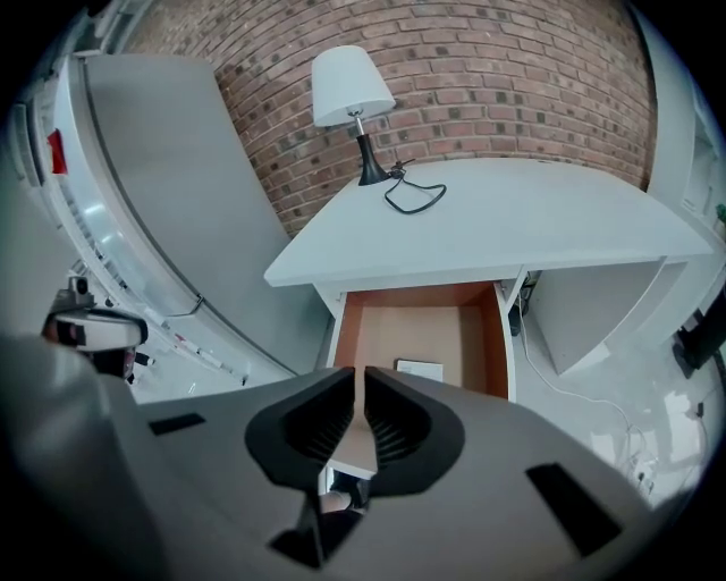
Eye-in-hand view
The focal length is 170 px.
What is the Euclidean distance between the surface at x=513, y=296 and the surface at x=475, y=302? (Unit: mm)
I'd say 107 millimetres.
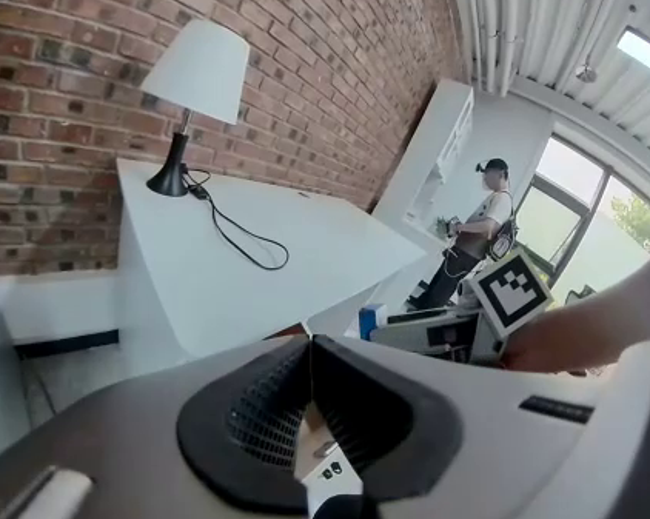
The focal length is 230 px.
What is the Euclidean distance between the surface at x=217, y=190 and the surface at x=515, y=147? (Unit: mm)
I'd say 3320 millimetres.
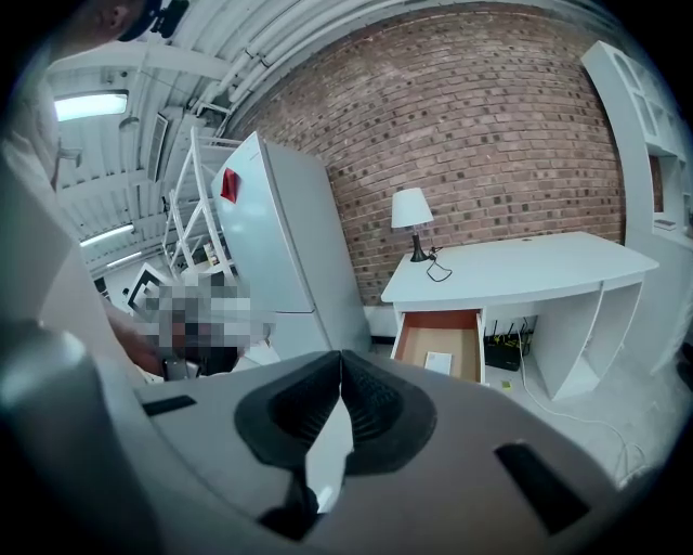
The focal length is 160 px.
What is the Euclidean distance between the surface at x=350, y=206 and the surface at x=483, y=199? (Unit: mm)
I'd say 861 millimetres.
